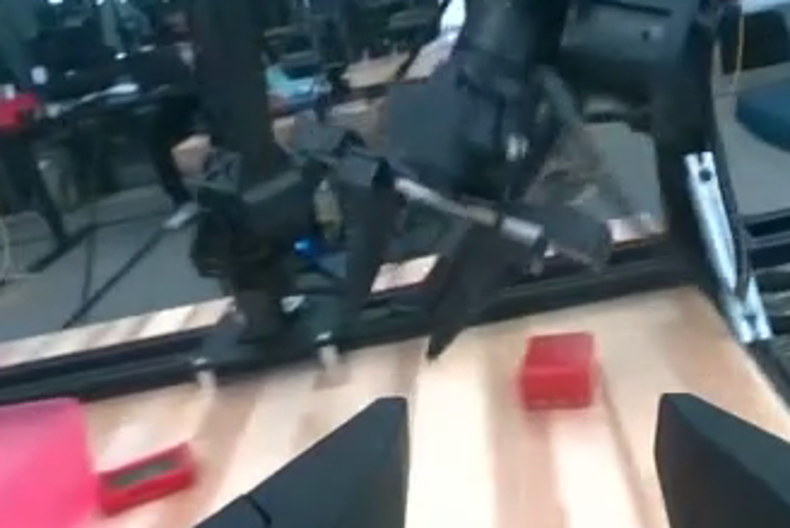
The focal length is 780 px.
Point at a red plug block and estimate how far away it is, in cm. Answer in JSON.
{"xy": [559, 355], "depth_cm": 53.5}
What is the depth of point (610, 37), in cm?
38.5
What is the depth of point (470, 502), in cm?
45.3
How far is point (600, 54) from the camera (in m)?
0.387
